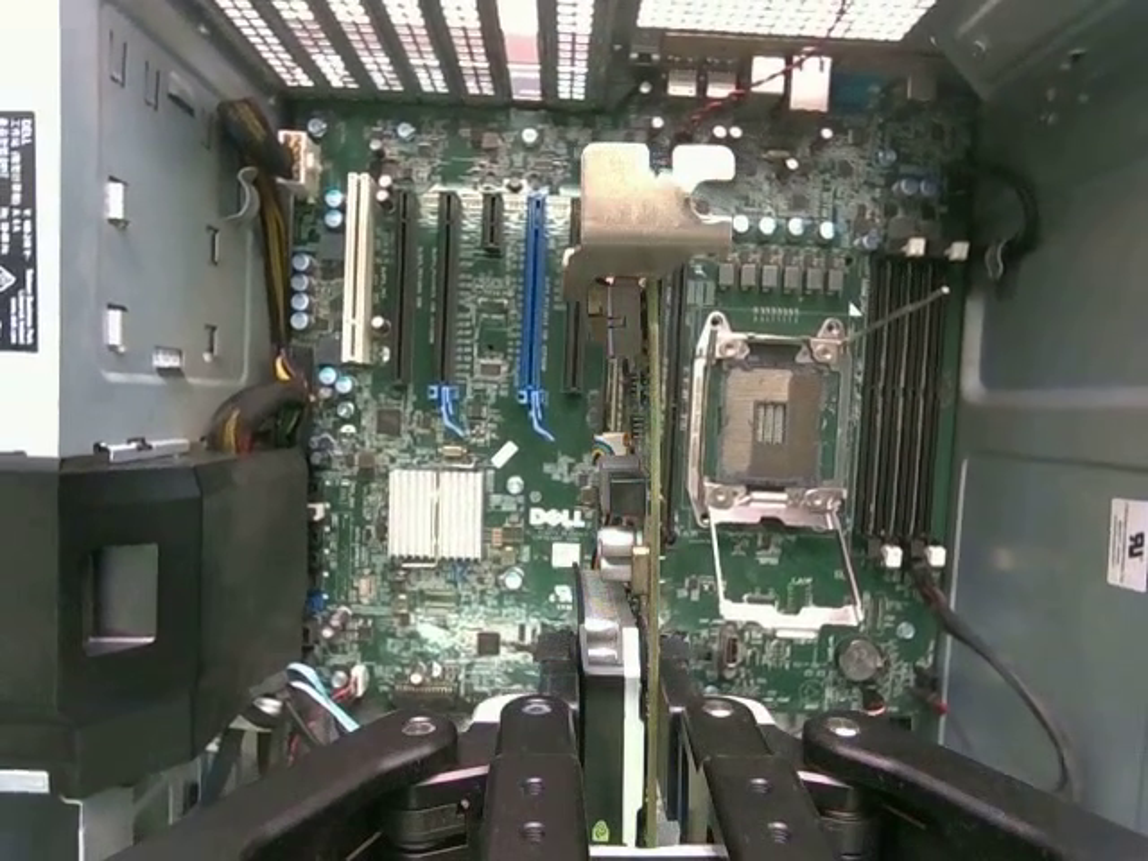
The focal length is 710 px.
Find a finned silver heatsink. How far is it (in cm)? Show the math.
Pixel: (433, 506)
Edges: (388, 514), (481, 514)
Span in the image = 481 - 388 = 93 px
Physical span ≈ 4.4 cm
Depth = focal length * physical span / span in the image = 710 * 4.4 / 93 = 33.6 cm
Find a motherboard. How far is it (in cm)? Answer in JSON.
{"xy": [479, 422], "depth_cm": 33.8}
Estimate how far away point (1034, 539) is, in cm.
28.5
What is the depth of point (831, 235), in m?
0.33
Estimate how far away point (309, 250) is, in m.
0.33
